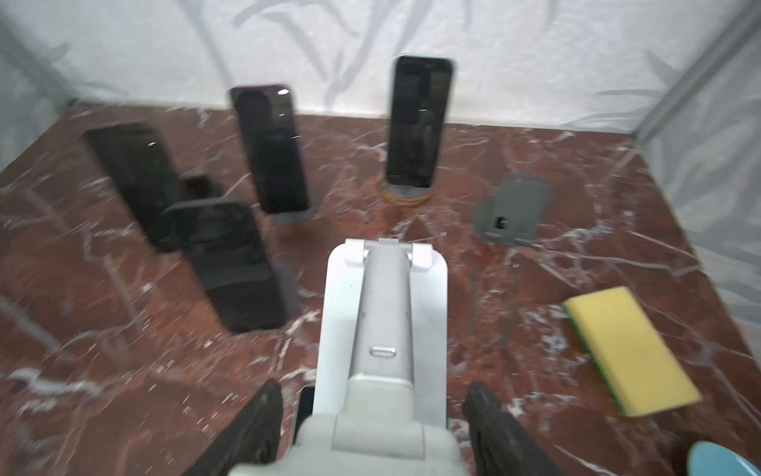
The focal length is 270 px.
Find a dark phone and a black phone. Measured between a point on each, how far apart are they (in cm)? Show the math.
Dark phone: pixel (262, 104), depth ≈ 30.2 cm
Black phone: pixel (421, 75), depth ≈ 30.3 cm
Offset across the image ≈ 18.1 cm
Depth offset = 30.3 - 30.2 = 0.1 cm
Straight-line distance = √(offset across the image² + depth offset²) = √(18.1² + 0.1²) = 18.1 cm
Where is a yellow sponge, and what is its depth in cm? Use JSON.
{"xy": [651, 385], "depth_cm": 26.9}
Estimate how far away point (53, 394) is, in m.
0.295
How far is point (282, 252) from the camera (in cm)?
38.0
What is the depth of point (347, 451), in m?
0.067
